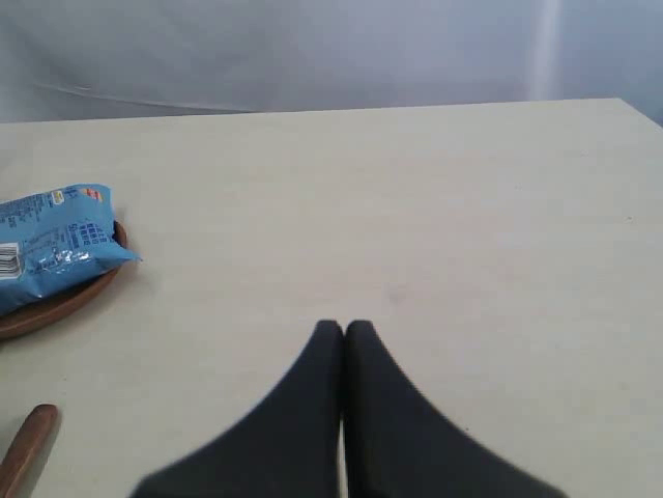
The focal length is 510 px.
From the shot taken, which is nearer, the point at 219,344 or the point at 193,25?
the point at 219,344

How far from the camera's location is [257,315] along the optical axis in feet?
1.177

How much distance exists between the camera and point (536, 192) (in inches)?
19.31

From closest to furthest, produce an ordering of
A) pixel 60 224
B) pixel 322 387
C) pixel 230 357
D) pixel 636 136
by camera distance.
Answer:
pixel 322 387
pixel 230 357
pixel 60 224
pixel 636 136

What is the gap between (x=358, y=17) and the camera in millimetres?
899

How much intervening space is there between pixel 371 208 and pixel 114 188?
258 mm

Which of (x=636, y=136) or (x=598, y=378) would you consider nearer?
(x=598, y=378)

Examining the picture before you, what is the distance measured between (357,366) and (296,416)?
0.021 metres

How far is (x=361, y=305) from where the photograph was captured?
1.210 ft

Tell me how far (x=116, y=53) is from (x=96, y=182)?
20.08 inches

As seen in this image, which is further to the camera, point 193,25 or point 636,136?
point 193,25

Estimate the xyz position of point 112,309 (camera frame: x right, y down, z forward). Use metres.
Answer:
(-0.155, 0.057, 0.366)

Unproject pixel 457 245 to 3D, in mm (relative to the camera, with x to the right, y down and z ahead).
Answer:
(106, 13, 425)

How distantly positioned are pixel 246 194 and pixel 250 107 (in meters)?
0.546

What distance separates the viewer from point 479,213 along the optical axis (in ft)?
1.519

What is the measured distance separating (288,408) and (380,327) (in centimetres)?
28.0

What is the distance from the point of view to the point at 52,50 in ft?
3.008

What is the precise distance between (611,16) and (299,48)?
547 millimetres

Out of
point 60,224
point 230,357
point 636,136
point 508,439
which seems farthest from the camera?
point 636,136

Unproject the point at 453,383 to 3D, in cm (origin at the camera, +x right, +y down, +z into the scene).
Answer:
(7.5, 9.4, 31.3)

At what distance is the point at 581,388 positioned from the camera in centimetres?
30.9

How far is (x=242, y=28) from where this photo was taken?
3.005 feet

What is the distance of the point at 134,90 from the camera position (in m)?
0.974
